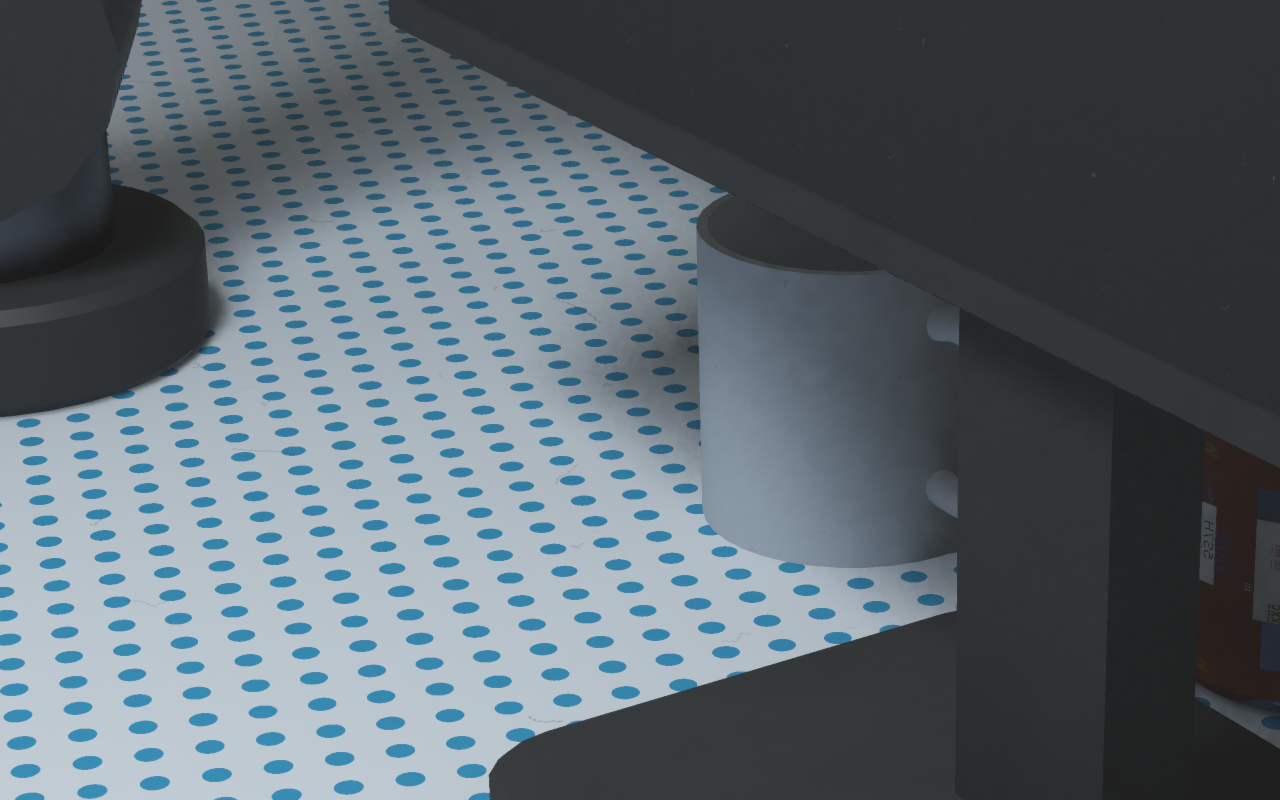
Prompt: Looking at this photo, what's the depth of the spot at pixel 915,420 in inches? Answer in JSON.
Response: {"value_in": 36}

Prompt: How far does the camera sit from the mug at 822,398 in inches? Answer in JSON.
Response: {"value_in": 36}

Prompt: Estimate the true distance between the spot at pixel 915,420 and the mug at 822,398. (Unit: inches) Answer in JSON.
Response: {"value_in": 1}

Prompt: Find the real distance, not the image one, between the spot at pixel 1252,574 and the spot at pixel 122,462. (Unit: inches) Answer in JSON.
Response: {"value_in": 14}

Prompt: what is distance of the spot at pixel 1175,201 to the camera
(Unit: inches) Answer in JSON.
Response: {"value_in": 26}

Prompt: Camera distance of the spot at pixel 1252,574 in inches? Answer in JSON.
Response: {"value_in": 33}

